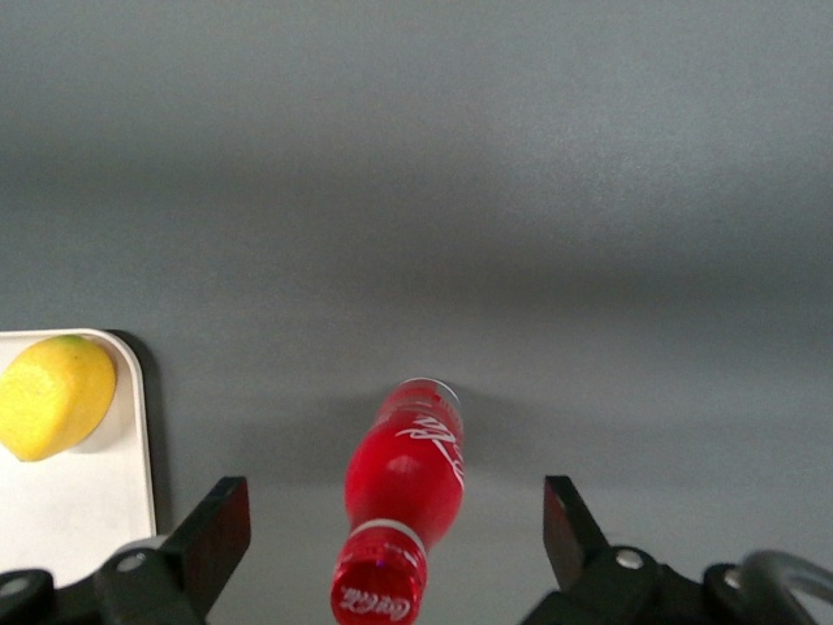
> If the gripper was sweeping rightward in the camera view to line up with the yellow fruit near 52,395 and stopped now, which describes its error, stopped short or overshot?
[A] overshot [B] stopped short
[A]
> Suppose the yellow fruit near 52,395 and the coke bottle near 401,481 swapped spots. In the image, which side of the coke bottle near 401,481 would the yellow fruit near 52,395 then be on: left or right?
[A] right [B] left
[A]
> Is `depth(the yellow fruit near 52,395) - depth(the coke bottle near 401,481)` negative or positive?
[A] negative [B] positive
[B]
> A shout from the camera bounces off each object. Which of the coke bottle near 401,481 or the yellow fruit near 52,395 sends its echo back slower?
[A] the coke bottle [B] the yellow fruit
[B]
